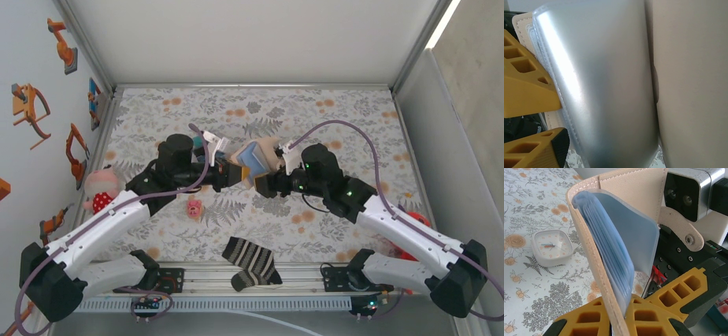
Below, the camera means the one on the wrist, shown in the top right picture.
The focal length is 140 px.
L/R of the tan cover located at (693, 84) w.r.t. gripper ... Right
